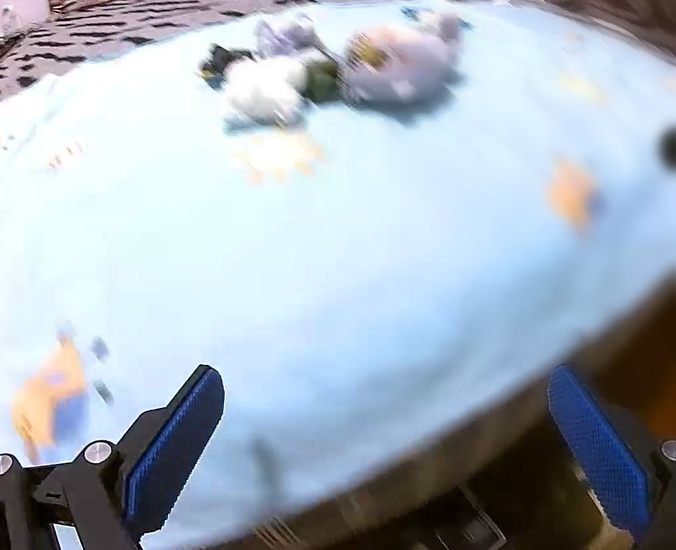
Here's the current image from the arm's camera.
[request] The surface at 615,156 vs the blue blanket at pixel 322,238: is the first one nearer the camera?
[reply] no
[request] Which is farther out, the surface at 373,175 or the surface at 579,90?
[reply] the surface at 579,90
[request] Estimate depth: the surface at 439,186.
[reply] 20.9 cm
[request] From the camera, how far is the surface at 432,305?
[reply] 16.8 cm
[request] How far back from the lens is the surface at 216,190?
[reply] 21.4 cm
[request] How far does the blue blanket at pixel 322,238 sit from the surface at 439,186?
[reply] 7.2 cm
